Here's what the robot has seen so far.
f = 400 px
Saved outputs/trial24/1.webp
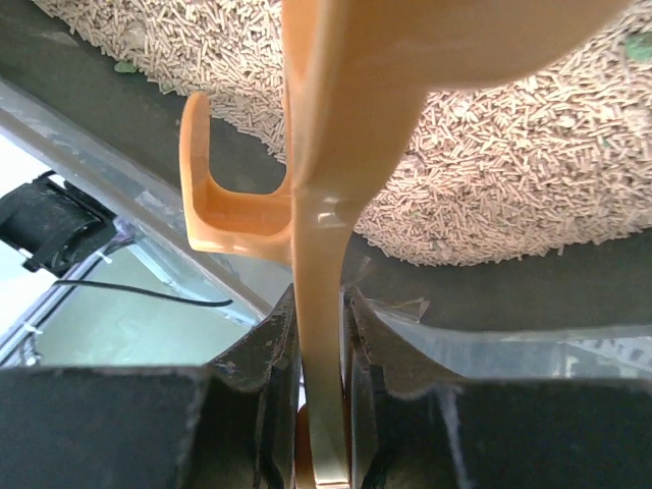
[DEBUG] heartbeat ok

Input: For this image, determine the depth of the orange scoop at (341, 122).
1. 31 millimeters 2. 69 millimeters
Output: 2.
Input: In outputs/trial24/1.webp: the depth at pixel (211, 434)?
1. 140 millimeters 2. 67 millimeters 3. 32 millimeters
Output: 3.
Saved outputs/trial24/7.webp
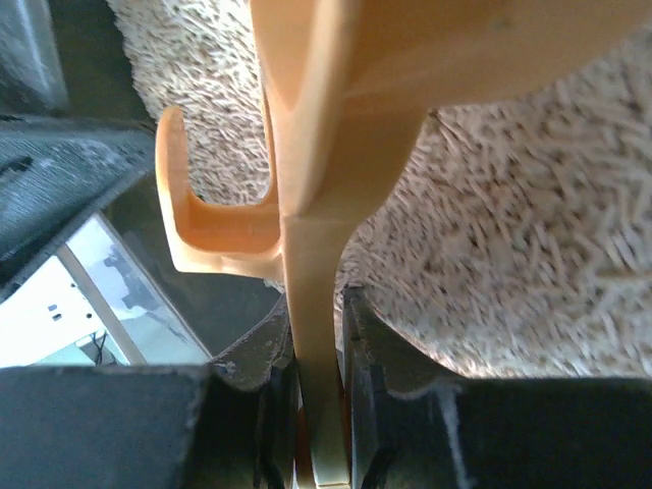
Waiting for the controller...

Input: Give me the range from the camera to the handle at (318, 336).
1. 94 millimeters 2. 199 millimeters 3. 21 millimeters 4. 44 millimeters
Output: 1.
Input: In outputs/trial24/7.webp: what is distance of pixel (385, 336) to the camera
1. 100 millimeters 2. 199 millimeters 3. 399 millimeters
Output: 1.
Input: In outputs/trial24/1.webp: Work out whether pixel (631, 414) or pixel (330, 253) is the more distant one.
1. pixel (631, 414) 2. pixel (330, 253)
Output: 2.
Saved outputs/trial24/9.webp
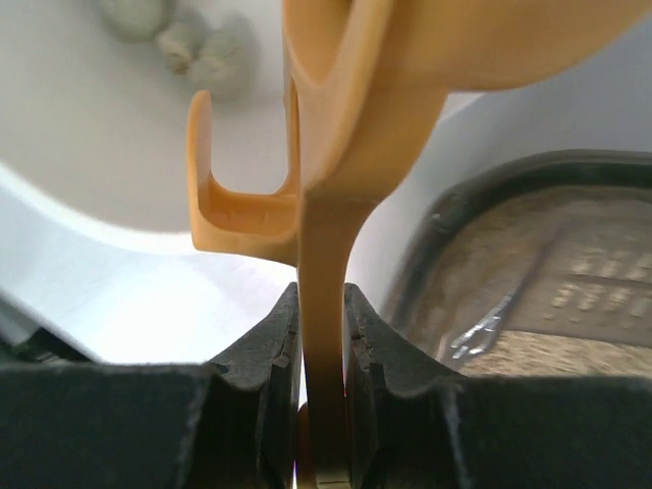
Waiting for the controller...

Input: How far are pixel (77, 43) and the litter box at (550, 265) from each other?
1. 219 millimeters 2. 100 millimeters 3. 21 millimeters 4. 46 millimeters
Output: 1.
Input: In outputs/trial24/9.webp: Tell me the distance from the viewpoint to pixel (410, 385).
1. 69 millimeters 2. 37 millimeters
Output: 1.
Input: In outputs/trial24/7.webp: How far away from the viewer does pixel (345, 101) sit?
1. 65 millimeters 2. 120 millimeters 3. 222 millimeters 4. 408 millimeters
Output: 1.
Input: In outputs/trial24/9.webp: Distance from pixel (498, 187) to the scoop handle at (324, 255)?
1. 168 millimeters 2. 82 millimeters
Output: 2.
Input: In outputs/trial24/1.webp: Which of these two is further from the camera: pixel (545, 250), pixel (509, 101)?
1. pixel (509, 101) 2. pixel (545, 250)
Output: 2.
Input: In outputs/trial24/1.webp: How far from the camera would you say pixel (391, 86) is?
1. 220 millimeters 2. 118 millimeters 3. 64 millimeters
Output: 3.
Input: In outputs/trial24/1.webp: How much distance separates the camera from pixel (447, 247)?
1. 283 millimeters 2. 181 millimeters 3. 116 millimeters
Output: 1.
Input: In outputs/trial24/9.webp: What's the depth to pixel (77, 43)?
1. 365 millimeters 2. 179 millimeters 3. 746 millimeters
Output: 2.
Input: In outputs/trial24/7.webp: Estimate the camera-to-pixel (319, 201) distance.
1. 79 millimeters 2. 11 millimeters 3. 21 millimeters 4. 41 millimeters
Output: 1.
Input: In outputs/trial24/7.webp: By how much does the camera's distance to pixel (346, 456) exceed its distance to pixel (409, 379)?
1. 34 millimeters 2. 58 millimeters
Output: 1.
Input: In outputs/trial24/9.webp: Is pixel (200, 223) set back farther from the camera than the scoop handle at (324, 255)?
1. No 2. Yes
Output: 2.
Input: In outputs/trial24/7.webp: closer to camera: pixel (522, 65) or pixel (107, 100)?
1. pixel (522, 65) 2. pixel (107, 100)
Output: 1.
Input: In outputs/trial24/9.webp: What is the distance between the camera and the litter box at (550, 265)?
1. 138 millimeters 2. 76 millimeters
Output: 1.
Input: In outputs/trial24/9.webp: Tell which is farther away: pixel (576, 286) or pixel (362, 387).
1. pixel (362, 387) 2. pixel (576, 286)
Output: 2.
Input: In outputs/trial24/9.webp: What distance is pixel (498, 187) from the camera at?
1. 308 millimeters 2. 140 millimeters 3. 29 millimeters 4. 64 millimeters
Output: 2.
